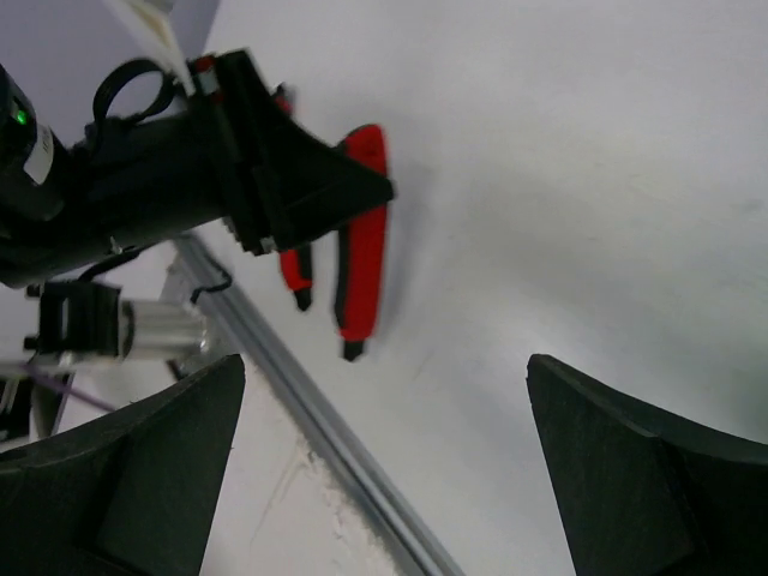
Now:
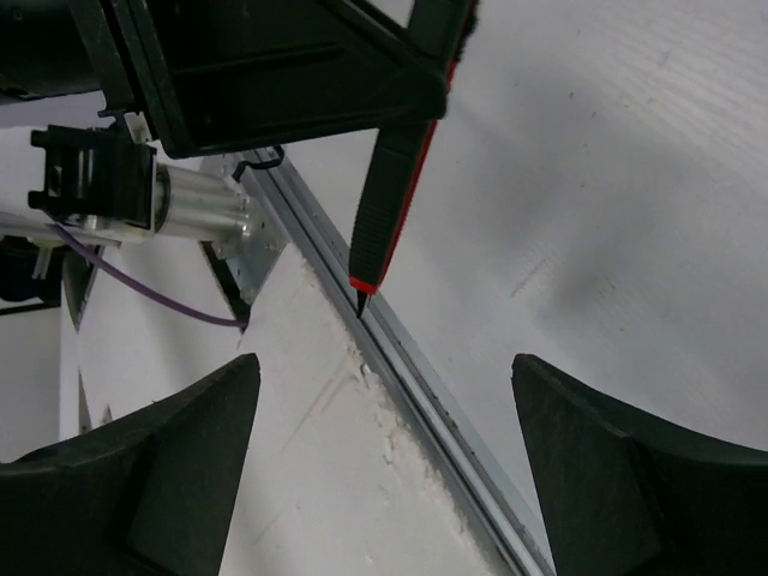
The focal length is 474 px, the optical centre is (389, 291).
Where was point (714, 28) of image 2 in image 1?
[514, 176]
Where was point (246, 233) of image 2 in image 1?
[205, 348]
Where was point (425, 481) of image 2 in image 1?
[369, 548]
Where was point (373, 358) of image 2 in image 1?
[319, 444]
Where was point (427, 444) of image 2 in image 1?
[368, 514]
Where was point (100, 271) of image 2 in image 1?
[70, 397]
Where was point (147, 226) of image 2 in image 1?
[115, 354]
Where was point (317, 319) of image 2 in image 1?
[270, 417]
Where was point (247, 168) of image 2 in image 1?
[202, 293]
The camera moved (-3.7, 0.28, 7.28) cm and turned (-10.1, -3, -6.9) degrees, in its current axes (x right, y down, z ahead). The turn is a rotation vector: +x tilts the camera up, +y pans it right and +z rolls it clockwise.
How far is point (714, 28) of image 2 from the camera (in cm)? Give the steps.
Same point in image 1: (514, 176)
Lens distortion: small
With the camera's turn undone = (514, 176) rotated by (10.1, 3, 6.9) degrees = (568, 99)
Disparity in x = 568 − 714 = -146 px
Pixels from centre = 568 − 389 = 179 px
Depth = (focal length × move right − pixels from centre × move ahead) ÷ disparity = (474 × (-3.7) − 179 × 7.28) ÷ (-146) = (-1753.8 − 1303.12) ÷ (-146) = -3056.92 ÷ (-146) = 20.9 cm
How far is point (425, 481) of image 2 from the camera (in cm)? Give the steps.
Same point in image 1: (369, 548)
Lens distortion: small
With the camera's turn undone = (369, 548) rotated by (10.1, 3, 6.9) degrees = (371, 446)
Disparity in x = 371 − 425 = -54 px
Pixels from centre = 371 − 389 = -18 px
Depth = (focal length × move right − pixels from centre × move ahead) ÷ disparity = (474 × (-3.7) − (-18) × 7.28) ÷ (-54) = (-1753.8 − (-131.04)) ÷ (-54) = -1622.76 ÷ (-54) = 30.1 cm
